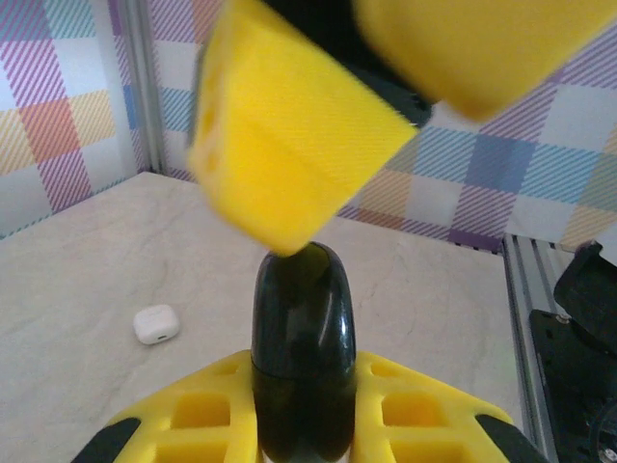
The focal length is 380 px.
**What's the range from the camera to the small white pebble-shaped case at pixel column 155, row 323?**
Roughly 403 mm from the viewpoint.

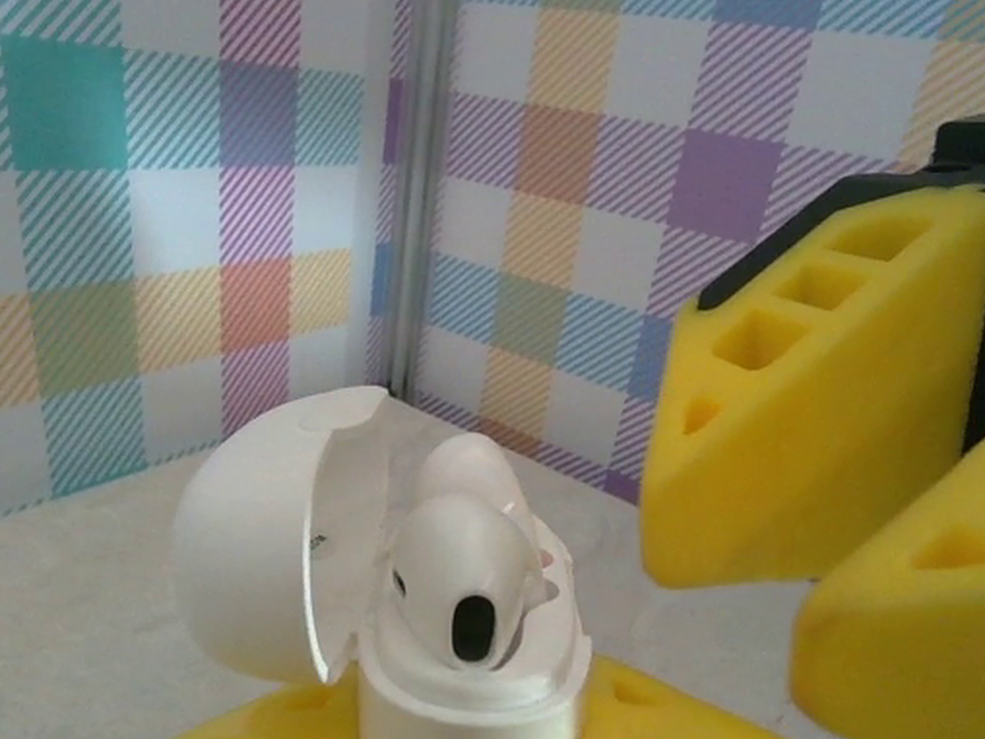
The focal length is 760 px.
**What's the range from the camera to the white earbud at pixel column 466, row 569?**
Roughly 59 mm from the viewpoint.

